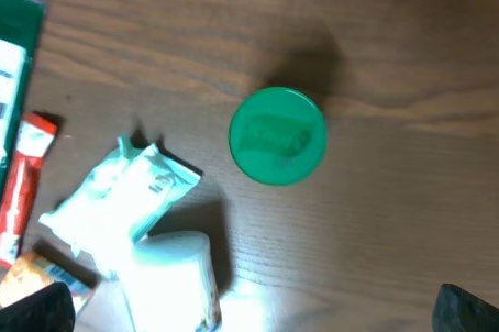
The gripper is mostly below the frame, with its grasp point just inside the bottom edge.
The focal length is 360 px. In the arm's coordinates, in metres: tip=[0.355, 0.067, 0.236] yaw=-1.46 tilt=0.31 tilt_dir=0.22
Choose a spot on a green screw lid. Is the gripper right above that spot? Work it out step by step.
Green screw lid: at (278, 125)
Going straight down, the gripper lands at: (260, 192)
Gap right in the picture ≈ 0.012 m
Gap up in the picture ≈ 0.057 m
Picture right, in the arm's axes = (cos(yaw), sin(yaw)) = (cos(-1.46), sin(-1.46)) = (0.111, -0.994)
Picture up, in the arm's axes = (-sin(yaw), cos(yaw)) = (0.994, 0.111)
Move = gap right × picture right + gap up × picture up = 0.012 × (0.111, -0.994) + 0.057 × (0.994, 0.111) = (0.058, -0.006) m
Goal = tip + move = (0.355, 0.067) + (0.058, -0.006) = (0.413, 0.061) m
Length of the move = √(0.058² + (-0.006)²) = 0.058 m
Lined up (within 0.02 m)? 0.058 ≥ 0.02, so no
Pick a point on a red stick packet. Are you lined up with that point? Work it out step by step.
Red stick packet: at (36, 131)
Going straight down, the gripper lands at: (260, 192)
Gap right in the picture ≈ -0.199 m
Gap up in the picture ≈ 0.056 m
Picture right, in the arm's axes = (cos(yaw), sin(yaw)) = (cos(-1.46), sin(-1.46)) = (0.111, -0.994)
Picture up, in the arm's axes = (-sin(yaw), cos(yaw)) = (0.994, 0.111)
Move = gap right × picture right + gap up × picture up = -0.199 × (0.111, -0.994) + 0.056 × (0.994, 0.111) = (0.034, 0.204) m
Goal = tip + move = (0.355, 0.067) + (0.034, 0.204) = (0.389, 0.271) m
Length of the move = √(0.034² + 0.204²) = 0.207 m
Lined up (within 0.02 m)? 0.207 ≥ 0.02, so no
